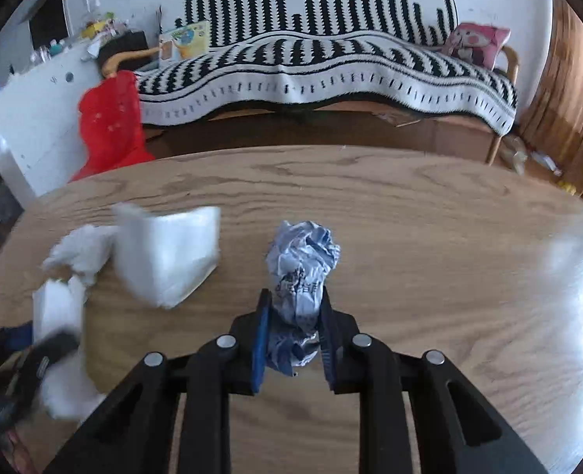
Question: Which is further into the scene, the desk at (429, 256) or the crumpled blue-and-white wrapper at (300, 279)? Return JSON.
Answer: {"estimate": "desk"}

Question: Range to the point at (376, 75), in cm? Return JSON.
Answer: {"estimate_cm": 55.5}

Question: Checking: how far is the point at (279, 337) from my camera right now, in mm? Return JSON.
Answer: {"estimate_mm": 98}

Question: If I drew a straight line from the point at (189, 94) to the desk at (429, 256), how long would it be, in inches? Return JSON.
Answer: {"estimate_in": 31.8}

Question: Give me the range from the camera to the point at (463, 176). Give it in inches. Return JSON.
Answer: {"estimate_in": 7.2}

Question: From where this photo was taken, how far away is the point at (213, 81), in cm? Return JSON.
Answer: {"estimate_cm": 60.5}

